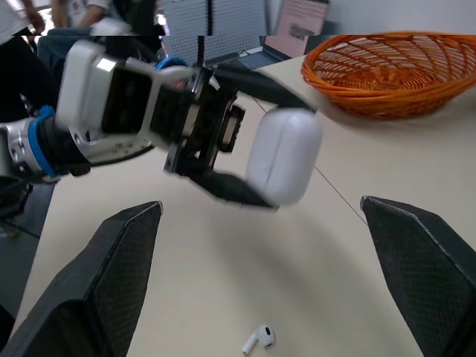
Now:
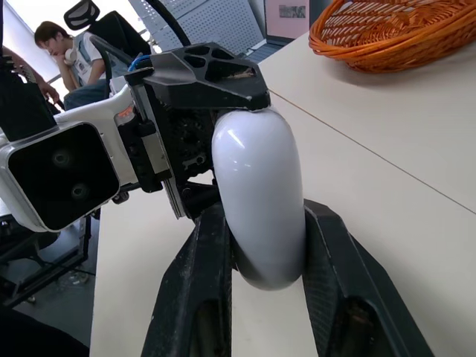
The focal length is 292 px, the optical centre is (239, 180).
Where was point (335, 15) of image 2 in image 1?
[330, 50]
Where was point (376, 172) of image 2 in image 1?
[328, 201]
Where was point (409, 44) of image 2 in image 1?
[382, 100]
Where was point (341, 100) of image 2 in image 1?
hidden
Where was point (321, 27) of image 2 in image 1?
[315, 58]
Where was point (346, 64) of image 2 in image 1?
[328, 98]
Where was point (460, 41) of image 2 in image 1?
[422, 109]
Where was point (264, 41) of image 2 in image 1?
[260, 48]
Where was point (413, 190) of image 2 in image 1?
[353, 224]
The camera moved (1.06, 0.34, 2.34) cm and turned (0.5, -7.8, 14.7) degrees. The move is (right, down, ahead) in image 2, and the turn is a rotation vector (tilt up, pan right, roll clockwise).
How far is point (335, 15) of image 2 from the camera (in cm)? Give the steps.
Match in image 1: (330, 50)
Lens distortion: small
Corrected for the turn = (330, 50) rotated by (-0.5, 7.8, -14.7) degrees = (337, 22)
Shift in y = 22 - 15 = 7 px, too small to triangulate
Depth: about 51.0 cm
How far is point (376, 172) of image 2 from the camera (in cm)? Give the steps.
Match in image 1: (328, 201)
Lens distortion: small
Corrected for the turn = (328, 201) rotated by (-0.5, 7.8, -14.7) degrees = (376, 175)
Shift in y = 175 - 172 = 3 px, too small to triangulate
Depth: about 31.1 cm
